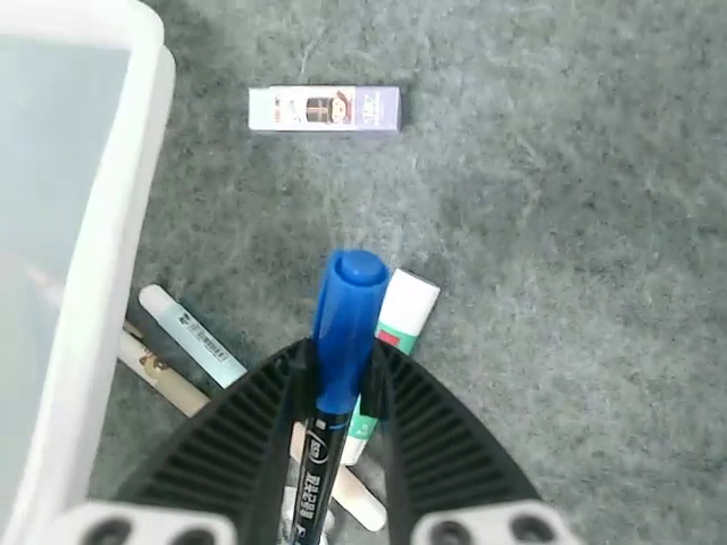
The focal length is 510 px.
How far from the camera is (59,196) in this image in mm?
241

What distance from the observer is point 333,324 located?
11.8 centimetres

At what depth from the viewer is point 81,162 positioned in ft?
0.79

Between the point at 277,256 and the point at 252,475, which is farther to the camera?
the point at 277,256

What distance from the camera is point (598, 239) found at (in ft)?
0.69

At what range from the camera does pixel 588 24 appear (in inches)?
8.12

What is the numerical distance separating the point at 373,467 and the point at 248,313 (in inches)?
3.45

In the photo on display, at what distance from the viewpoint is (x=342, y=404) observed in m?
0.13

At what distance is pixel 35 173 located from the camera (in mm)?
243

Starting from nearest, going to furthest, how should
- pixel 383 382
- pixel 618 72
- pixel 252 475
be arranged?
1. pixel 252 475
2. pixel 383 382
3. pixel 618 72

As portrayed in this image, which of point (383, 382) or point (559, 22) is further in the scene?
point (559, 22)

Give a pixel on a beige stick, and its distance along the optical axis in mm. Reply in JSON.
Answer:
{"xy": [158, 374], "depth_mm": 228}

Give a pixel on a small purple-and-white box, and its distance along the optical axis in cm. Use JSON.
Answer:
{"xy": [323, 110], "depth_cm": 20.5}

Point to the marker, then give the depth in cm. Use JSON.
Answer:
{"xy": [344, 318], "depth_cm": 11.6}

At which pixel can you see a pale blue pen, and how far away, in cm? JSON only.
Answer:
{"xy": [192, 337], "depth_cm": 22.9}

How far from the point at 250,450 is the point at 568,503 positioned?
0.570 ft

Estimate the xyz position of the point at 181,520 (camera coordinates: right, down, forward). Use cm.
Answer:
(-2.8, 3.6, 7.4)

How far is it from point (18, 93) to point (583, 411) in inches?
11.67

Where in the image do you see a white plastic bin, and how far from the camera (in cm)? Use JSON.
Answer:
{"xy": [68, 170], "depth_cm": 24.0}

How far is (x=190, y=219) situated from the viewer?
0.23 m

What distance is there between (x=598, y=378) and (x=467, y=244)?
77mm

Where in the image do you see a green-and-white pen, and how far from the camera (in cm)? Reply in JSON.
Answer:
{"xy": [395, 323], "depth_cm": 20.8}

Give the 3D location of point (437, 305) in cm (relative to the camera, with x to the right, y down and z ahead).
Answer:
(2.8, 1.4, 22.0)
